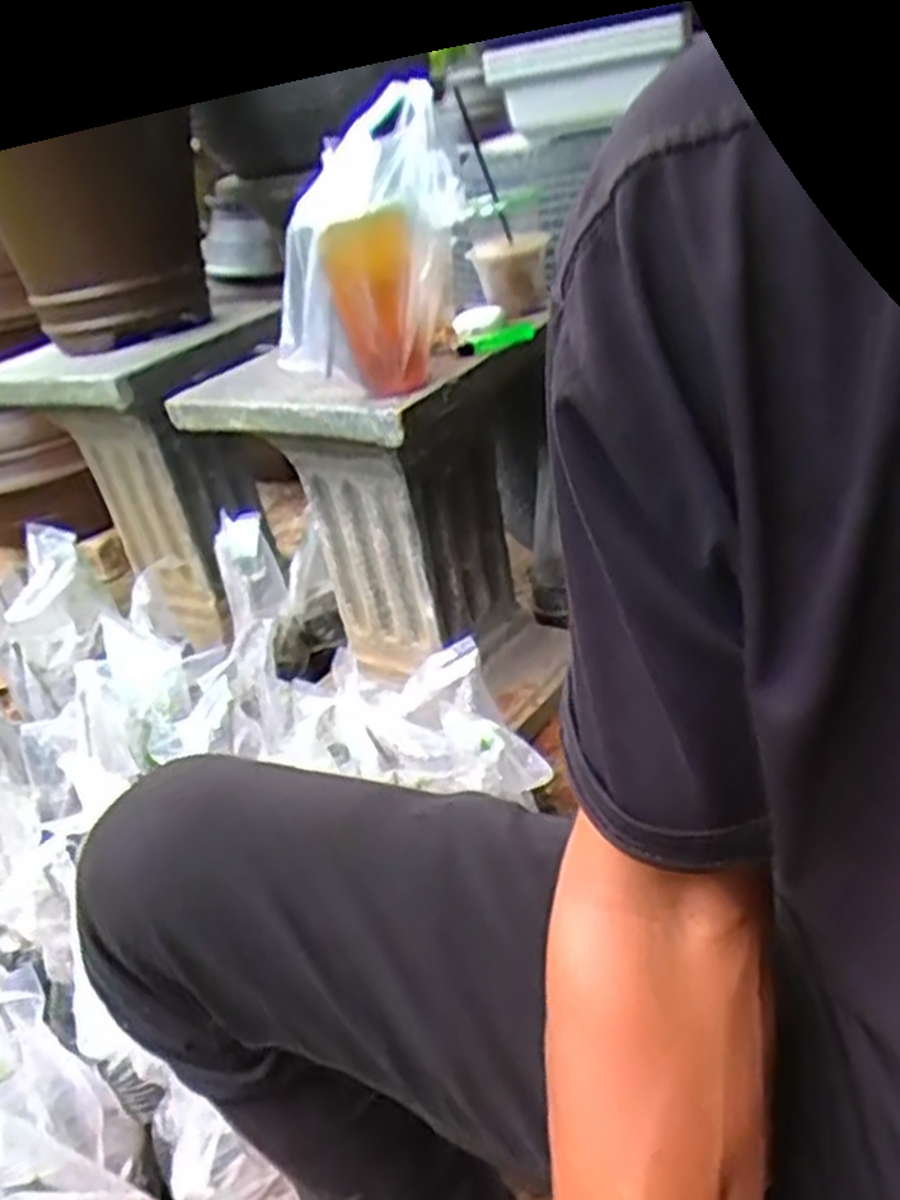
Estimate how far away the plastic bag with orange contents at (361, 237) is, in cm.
79.6
